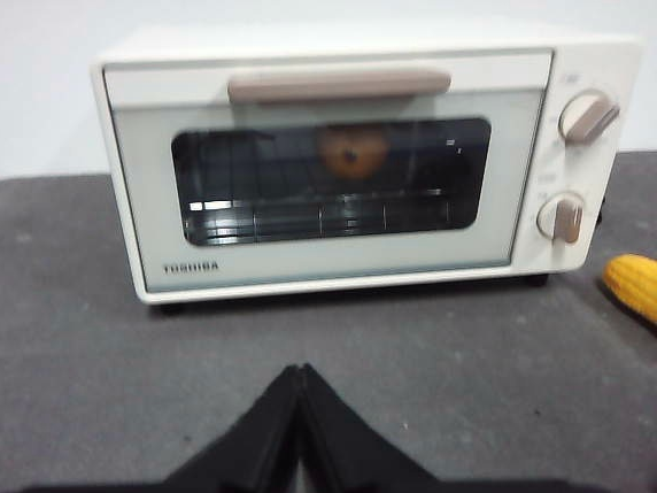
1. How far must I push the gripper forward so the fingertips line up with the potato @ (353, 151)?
26.5 centimetres
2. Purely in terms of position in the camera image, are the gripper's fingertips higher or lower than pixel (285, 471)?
higher
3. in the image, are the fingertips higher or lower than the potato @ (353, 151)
lower
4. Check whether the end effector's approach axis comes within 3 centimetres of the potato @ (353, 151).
no
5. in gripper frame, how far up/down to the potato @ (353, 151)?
2.6 centimetres up
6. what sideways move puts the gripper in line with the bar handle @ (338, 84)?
2.3 centimetres right
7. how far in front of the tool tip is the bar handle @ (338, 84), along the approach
22.8 centimetres
